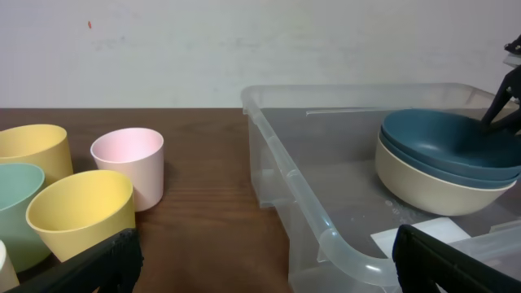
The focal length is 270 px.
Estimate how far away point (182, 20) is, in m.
0.50
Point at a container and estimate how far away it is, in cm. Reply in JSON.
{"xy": [315, 122], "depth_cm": 37.9}
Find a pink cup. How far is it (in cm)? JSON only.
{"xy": [127, 150], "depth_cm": 33.6}
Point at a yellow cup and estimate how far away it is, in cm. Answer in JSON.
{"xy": [80, 211], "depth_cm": 26.0}
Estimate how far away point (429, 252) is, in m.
0.07
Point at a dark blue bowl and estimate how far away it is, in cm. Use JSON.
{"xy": [440, 137], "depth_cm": 39.9}
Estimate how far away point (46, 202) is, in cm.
23.5
